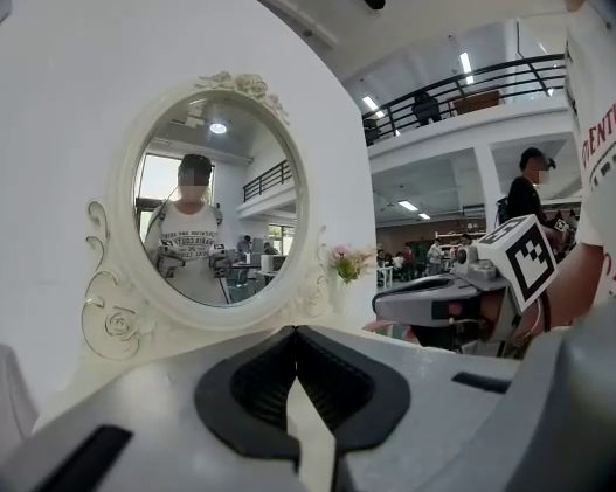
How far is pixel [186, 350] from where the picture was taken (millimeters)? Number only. 301
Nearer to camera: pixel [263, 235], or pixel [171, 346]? pixel [171, 346]
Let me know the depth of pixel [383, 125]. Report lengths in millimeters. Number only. 2869
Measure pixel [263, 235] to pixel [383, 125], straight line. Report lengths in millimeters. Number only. 3648
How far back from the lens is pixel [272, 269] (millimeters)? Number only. 506
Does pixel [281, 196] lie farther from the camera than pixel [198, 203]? yes
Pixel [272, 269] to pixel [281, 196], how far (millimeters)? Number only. 226
